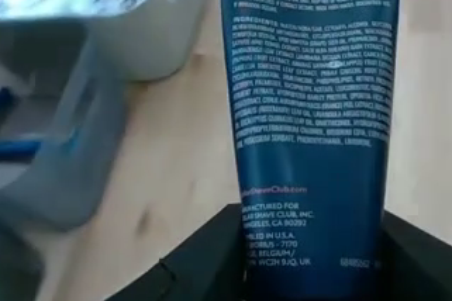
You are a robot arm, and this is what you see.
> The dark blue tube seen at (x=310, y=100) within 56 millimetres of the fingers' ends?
yes
